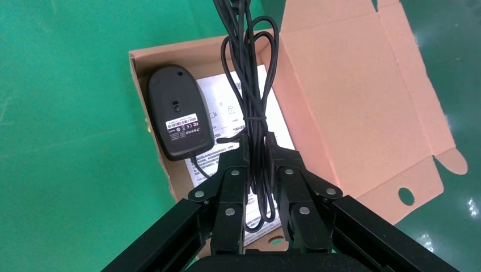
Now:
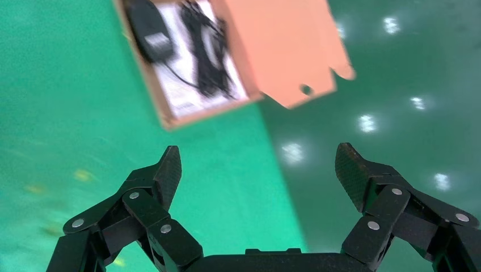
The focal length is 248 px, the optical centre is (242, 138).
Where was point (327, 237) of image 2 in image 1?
out of view
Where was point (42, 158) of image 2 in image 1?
out of view
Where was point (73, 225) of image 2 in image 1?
on the gripper
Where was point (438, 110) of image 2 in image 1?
out of view
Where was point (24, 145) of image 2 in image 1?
out of view
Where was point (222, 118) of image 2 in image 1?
hidden
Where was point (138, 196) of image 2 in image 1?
on the gripper
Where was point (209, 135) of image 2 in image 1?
hidden
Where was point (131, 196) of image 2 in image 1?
on the gripper
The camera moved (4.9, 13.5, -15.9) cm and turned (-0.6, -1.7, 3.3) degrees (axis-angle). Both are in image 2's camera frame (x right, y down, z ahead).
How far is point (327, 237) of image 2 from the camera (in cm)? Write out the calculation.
Same point in image 1: out of view, so can't triangulate
Estimated depth ≈ 48.3 cm
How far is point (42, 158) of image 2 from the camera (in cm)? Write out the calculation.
Same point in image 1: out of view, so can't triangulate
Estimated depth ≈ 34.3 cm
